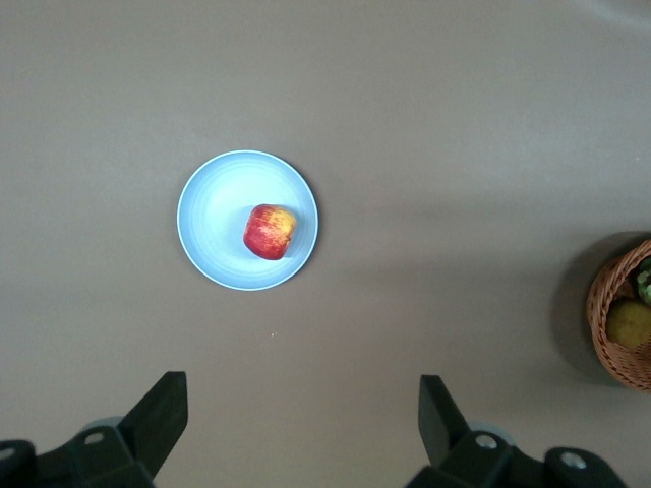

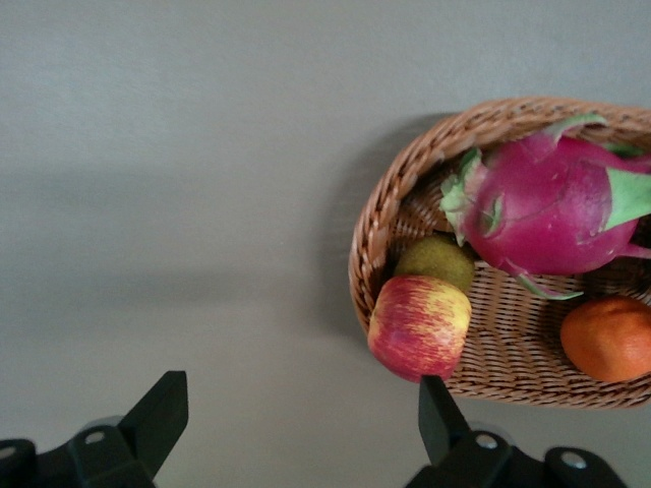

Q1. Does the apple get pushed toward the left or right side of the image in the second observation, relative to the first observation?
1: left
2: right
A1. 2

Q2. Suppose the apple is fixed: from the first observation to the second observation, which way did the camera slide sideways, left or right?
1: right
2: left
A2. 2

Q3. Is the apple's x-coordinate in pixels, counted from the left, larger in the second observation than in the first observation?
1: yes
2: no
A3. 1

